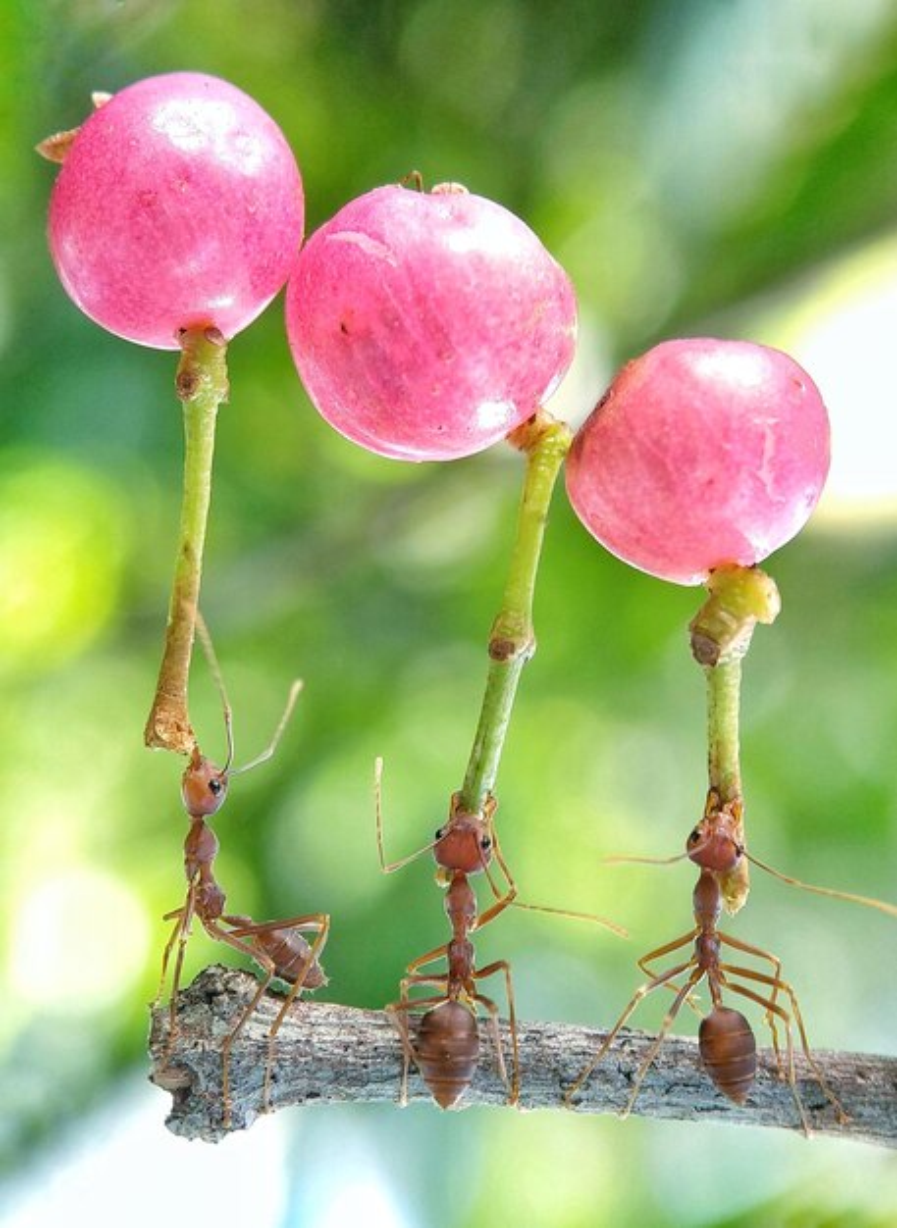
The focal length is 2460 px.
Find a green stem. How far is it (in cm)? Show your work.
Pixel: (191, 544)
Edges: (167, 748), (207, 328)
Size in pixels = √((207 − 167)² + (748 − 328)²) = 422 px
Physical size ≈ 1.1 cm
Depth = focal length × physical size ÷ size in pixels = 2460 × 1.1 ÷ 422 = 6.4 cm
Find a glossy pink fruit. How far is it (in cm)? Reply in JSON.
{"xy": [428, 322], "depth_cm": 6.0}
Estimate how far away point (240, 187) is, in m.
0.063
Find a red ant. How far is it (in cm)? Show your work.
Pixel: (211, 899)
Edges: (199, 620), (265, 1107)
Size in pixels = √((265 − 199)² + (1107 − 620)²) = 491 px
Physical size ≈ 1.4 cm
Depth = focal length × physical size ÷ size in pixels = 2460 × 1.4 ÷ 491 = 7.0 cm
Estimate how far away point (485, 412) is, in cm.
6.1
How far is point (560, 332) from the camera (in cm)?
6.1
